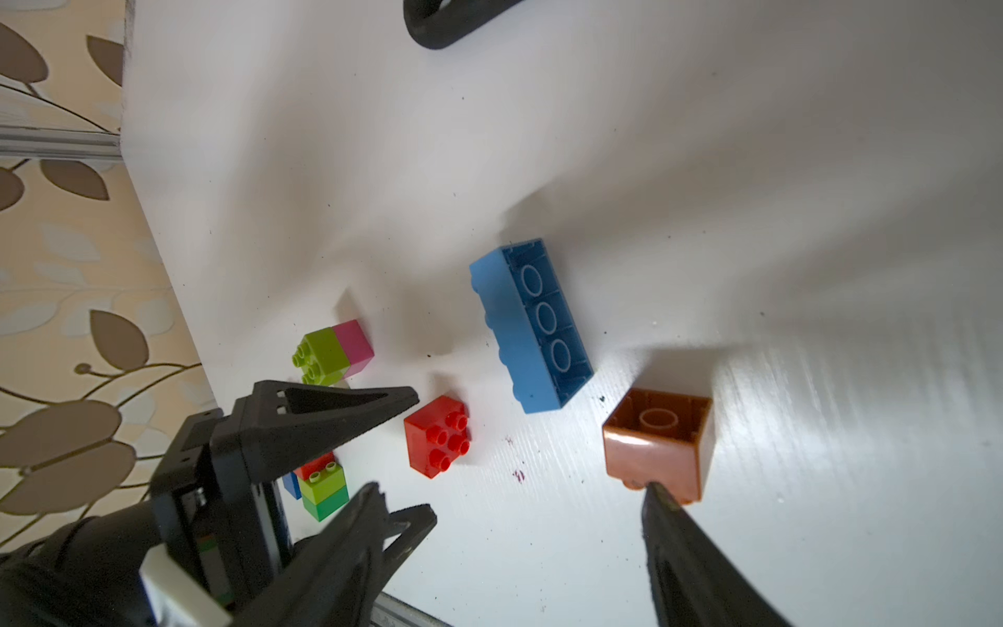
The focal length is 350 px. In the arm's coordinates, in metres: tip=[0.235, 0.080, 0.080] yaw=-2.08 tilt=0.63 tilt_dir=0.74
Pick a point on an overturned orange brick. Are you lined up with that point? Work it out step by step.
Overturned orange brick: pixel (656, 439)
Going straight down, the gripper lands at: (605, 393)
Offset right in the image: about 0.027 m
Offset up in the image: about 0.006 m (measured parallel to the ground, though from here the point appears below the landing spot)
Image right, in the arm's axes = (cos(yaw), sin(yaw)) = (cos(-2.08), sin(-2.08)) = (-0.487, -0.873)
Image up, in the arm's axes = (-sin(yaw), cos(yaw)) = (0.873, -0.487)
Move = offset right * image right + offset up * image up = 0.027 * (-0.487, -0.873) + 0.006 * (0.873, -0.487) = (-0.008, -0.026) m
New position = tip + move = (0.235, 0.080) + (-0.008, -0.026) = (0.227, 0.054) m
Distance to move = sqrt((-0.008)^2 + (-0.026)^2) = 0.027 m
Lined up (within 0.02 m)? 0.027 >= 0.02, so no
